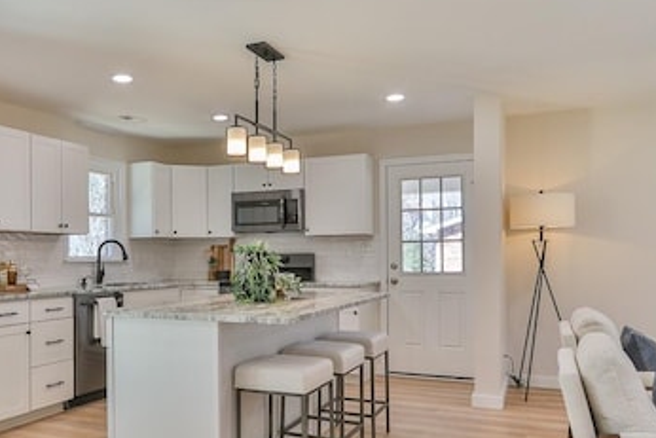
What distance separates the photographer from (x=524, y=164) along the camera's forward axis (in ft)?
19.7

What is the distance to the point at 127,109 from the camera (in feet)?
17.1

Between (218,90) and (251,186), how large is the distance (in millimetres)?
1901

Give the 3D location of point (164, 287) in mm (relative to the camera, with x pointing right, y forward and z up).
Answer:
(-1556, 5847, -645)

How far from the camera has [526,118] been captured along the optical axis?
6018mm

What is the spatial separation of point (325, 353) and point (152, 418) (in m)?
1.01

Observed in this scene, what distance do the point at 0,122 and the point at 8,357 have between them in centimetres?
191

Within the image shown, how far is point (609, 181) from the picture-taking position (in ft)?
19.0

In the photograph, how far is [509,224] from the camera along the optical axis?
5820mm

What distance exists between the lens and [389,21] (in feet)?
11.6

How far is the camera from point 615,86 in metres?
5.15

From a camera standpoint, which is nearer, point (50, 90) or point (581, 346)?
point (581, 346)

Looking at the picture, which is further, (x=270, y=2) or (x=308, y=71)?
(x=308, y=71)

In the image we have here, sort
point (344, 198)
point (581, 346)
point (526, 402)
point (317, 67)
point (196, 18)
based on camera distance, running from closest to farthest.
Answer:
point (581, 346) → point (196, 18) → point (317, 67) → point (526, 402) → point (344, 198)

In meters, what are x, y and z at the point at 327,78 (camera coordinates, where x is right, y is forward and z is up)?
(-0.03, 4.56, 0.97)

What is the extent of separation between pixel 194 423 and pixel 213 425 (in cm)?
11

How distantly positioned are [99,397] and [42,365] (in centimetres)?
82

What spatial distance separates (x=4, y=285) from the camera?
14.8 feet

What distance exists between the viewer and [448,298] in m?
6.25

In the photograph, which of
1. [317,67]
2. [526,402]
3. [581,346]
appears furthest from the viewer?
[526,402]

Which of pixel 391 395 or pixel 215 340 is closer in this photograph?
pixel 215 340

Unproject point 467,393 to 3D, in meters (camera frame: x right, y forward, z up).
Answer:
(1.15, 5.60, -1.49)

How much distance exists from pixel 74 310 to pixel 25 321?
0.52 metres
